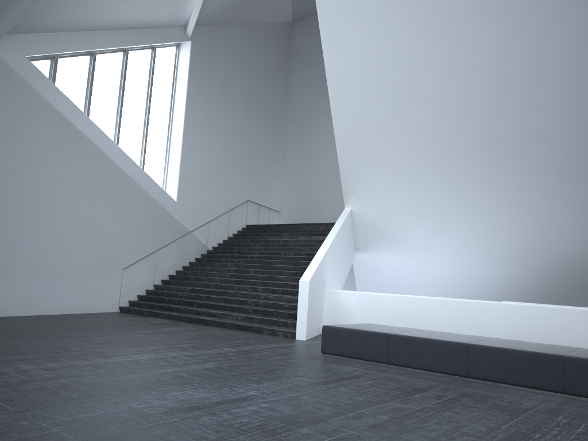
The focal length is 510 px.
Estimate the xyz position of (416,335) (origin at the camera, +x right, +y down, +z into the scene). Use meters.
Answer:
(1.75, 1.65, 7.29)

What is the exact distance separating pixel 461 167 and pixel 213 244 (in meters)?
10.6

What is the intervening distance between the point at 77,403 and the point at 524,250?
11.7m

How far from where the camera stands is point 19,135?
470 inches

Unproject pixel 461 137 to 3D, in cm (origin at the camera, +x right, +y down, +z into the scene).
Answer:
(391, -193, 1185)

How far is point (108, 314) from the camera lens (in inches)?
552

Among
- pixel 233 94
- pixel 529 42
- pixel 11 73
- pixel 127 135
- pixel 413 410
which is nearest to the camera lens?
pixel 413 410

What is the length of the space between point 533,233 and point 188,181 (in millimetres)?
11400

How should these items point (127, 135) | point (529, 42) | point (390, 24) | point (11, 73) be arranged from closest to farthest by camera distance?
point (529, 42) → point (390, 24) → point (11, 73) → point (127, 135)

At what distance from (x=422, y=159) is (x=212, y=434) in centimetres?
1047

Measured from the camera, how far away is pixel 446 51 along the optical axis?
1054cm

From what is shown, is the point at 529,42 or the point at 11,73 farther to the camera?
the point at 11,73

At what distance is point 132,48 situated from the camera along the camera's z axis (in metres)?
16.2

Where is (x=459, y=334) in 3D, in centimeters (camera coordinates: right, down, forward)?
(260, 179, 799)

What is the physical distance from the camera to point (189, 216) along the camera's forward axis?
18.4 meters

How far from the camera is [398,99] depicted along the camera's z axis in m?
12.2

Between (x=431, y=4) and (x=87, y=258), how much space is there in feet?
34.9

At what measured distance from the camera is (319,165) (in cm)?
2438

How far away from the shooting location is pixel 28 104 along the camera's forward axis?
12.1 meters

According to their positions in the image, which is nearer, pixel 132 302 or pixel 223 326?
pixel 223 326

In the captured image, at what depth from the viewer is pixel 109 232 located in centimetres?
1469

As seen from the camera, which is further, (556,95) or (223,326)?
(223,326)

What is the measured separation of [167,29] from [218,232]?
7678mm
